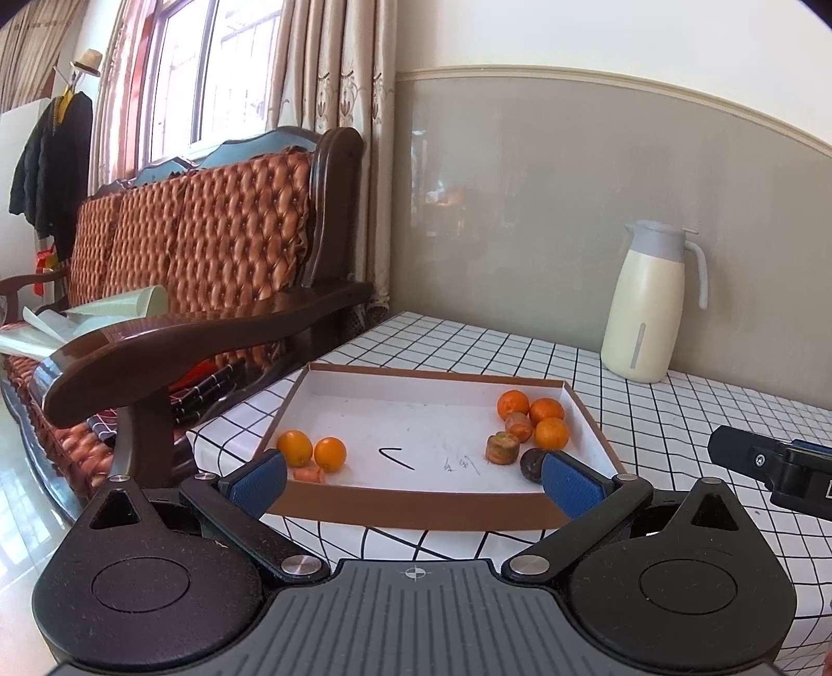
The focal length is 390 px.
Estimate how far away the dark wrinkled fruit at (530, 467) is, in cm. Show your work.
Actual size ≈ 3.3 cm
Endpoints: (528, 480), (535, 447)
Size in pixels = √((535 - 528)² + (480 - 447)²) = 34 px
Depth = focal length × actual size / size in pixels = 390 × 3.3 / 34 = 37.9 cm
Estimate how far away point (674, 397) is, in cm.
55.5
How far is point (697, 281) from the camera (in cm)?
61.0
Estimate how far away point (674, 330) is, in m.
0.569
